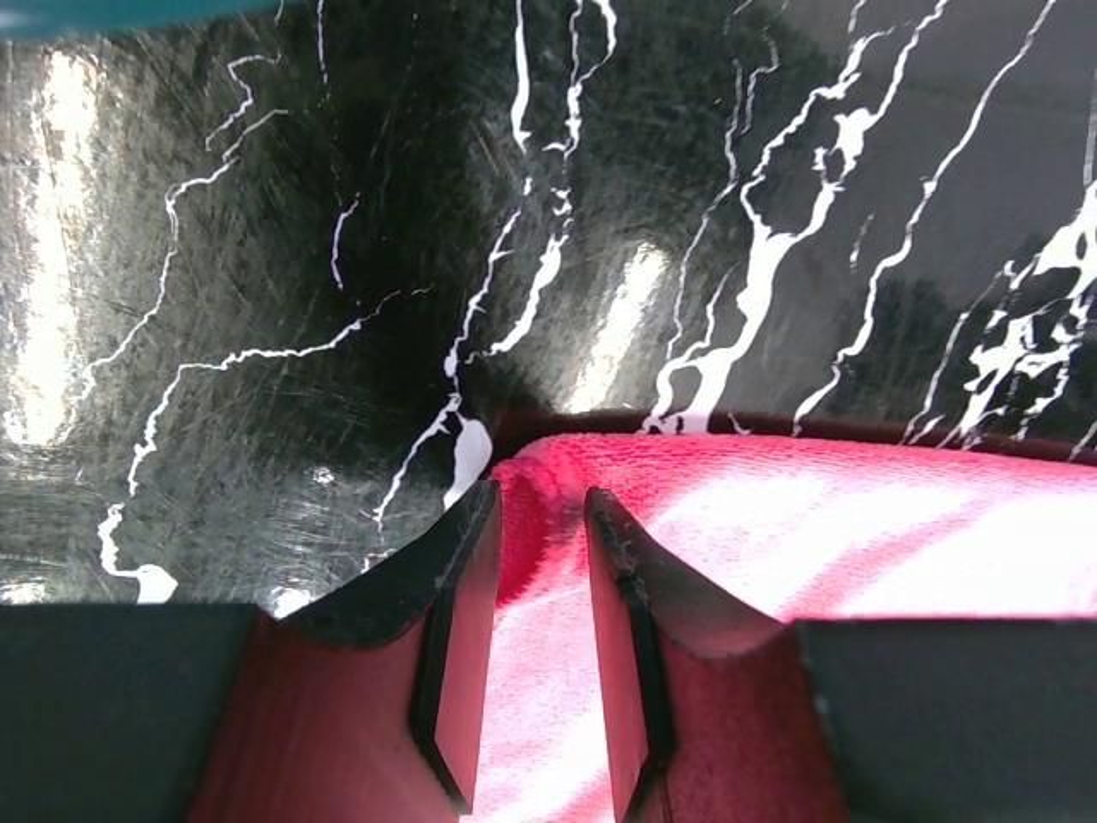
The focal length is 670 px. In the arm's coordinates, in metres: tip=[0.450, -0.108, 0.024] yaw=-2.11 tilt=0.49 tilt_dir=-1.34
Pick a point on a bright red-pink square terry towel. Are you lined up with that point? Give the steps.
Bright red-pink square terry towel: pixel (806, 527)
Spot straight below the gripper: (542, 504)
Error right in the picture ≈ 0.080 m
Error up in the picture ≈ -0.029 m
Picture right, in the arm's axes = (cos(yaw), sin(yaw)) = (cos(-2.11), sin(-2.11)) = (-0.513, -0.858)
Picture up, in the arm's axes = (-sin(yaw), cos(yaw)) = (0.858, -0.513)
Move = error right · picture right + error up · picture up = 0.080 · (-0.513, -0.858) + (-0.029) · (0.858, -0.513) = (-0.066, -0.054) m
Target = tip + move = (0.450, -0.108) + (-0.066, -0.054) = (0.384, -0.162) m
Distance to move = √((-0.066)² + (-0.054)²) = 0.085 m
Lined up (within 0.02 m)? 0.085 ≥ 0.02, so no
